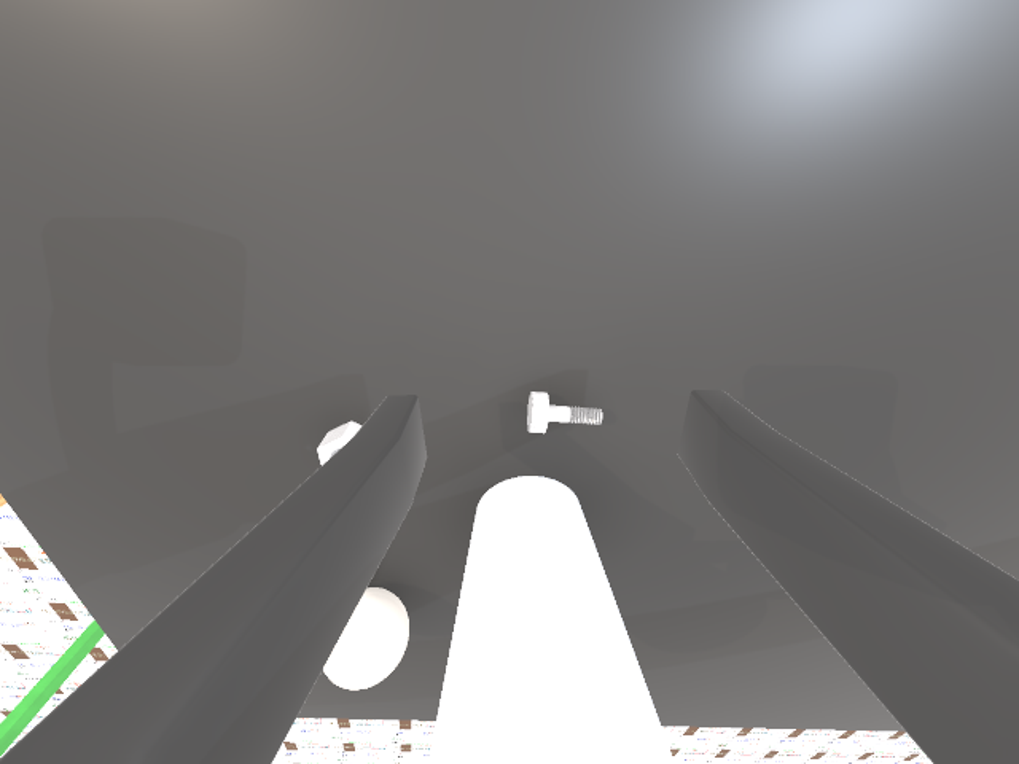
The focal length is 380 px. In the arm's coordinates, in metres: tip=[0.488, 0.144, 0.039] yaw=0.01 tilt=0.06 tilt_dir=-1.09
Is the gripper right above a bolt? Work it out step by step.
Bolt: at (556, 413)
Where the gripper would land: (540, 366)
Offset right in the picture ≈ 0.005 m
Offset up in the picture ≈ -0.013 m
Picture right, in the arm's axes = (cos(yaw), sin(yaw)) = (cos(0.01), sin(0.01)) = (1.000, 0.010)
Picture up, in the arm's axes = (-sin(yaw), cos(yaw)) = (-0.010, 1.000)
Move = offset right * picture right + offset up * picture up = 0.005 * (1.000, 0.010) + (-0.013) * (-0.010, 1.000) = (0.005, -0.013) m
Goal = tip + move = (0.488, 0.144) + (0.005, -0.013) = (0.493, 0.131) m
Distance to move = sqrt(0.005^2 + (-0.013)^2) = 0.014 m
Lined up (within 0.02 m)? 0.014 < 0.02, so yes
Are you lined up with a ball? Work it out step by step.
Ball: at (370, 642)
Where the gripper would land: (540, 366)
Offset right in the picture ≈ -0.074 m
Offset up in the picture ≈ -0.114 m
Picture right, in the arm's axes = (cos(yaw), sin(yaw)) = (cos(0.01), sin(0.01)) = (1.000, 0.010)
Picture up, in the arm's axes = (-sin(yaw), cos(yaw)) = (-0.010, 1.000)
Move = offset right * picture right + offset up * picture up = -0.074 * (1.000, 0.010) + (-0.114) * (-0.010, 1.000) = (-0.073, -0.115) m
Goal = tip + move = (0.488, 0.144) + (-0.073, -0.115) = (0.415, 0.029) m
Distance to move = sqrt((-0.073)^2 + (-0.115)^2) = 0.136 m
Lined up (within 0.02 m)? 0.136 >= 0.02, so no
